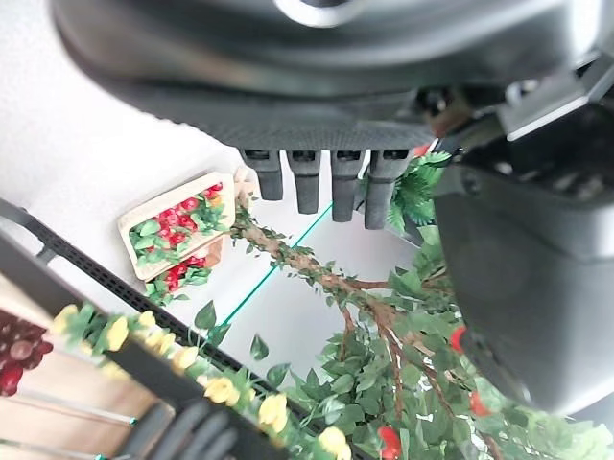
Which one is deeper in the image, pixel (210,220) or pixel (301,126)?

pixel (210,220)

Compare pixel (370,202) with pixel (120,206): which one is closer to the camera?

pixel (370,202)

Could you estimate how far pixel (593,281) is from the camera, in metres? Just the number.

0.060

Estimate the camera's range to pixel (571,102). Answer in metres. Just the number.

0.052

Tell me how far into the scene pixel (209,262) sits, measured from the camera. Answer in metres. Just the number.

1.435

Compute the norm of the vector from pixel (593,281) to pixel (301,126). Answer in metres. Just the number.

0.071

